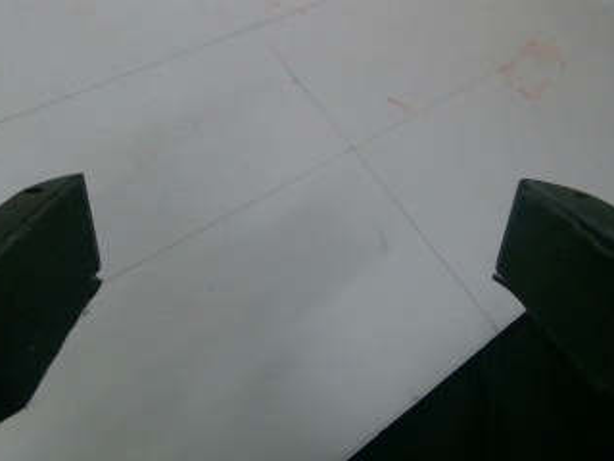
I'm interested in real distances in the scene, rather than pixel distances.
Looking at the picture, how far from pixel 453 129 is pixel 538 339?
0.112 metres

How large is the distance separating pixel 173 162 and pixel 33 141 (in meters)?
0.064

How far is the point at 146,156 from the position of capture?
18.8 cm

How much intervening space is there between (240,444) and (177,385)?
0.032m

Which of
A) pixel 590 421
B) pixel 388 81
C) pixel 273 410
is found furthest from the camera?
pixel 388 81

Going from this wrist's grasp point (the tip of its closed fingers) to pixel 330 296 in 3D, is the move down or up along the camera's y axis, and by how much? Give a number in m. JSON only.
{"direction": "down", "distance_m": 0.033}

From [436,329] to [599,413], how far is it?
0.073 m

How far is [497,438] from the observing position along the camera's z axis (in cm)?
17.1

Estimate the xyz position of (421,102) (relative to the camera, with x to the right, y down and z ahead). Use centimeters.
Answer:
(6.2, -7.0, 23.5)

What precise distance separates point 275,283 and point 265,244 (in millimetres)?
18

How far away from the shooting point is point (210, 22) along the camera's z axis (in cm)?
22.7

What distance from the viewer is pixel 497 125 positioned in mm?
239

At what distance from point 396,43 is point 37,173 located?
205 mm

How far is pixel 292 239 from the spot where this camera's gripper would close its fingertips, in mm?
80

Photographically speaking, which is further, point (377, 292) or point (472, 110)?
point (472, 110)

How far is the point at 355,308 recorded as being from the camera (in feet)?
0.594

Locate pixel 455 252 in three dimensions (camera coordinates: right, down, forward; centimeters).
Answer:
(6.9, 1.0, 20.2)

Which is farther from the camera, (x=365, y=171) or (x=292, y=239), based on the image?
(x=365, y=171)

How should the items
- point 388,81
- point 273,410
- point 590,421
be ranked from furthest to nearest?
1. point 388,81
2. point 590,421
3. point 273,410

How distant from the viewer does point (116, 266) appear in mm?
166

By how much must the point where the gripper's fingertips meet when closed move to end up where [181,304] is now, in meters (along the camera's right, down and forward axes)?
(-0.047, 0.035, 0.058)

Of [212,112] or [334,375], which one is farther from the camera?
[212,112]

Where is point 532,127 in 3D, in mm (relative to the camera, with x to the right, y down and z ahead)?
(126, -58, 244)

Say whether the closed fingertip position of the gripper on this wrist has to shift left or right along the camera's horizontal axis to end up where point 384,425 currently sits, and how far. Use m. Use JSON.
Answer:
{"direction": "right", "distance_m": 0.034}

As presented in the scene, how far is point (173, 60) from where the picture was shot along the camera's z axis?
212mm

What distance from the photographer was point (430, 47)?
253mm

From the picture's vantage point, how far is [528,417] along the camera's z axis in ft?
0.577
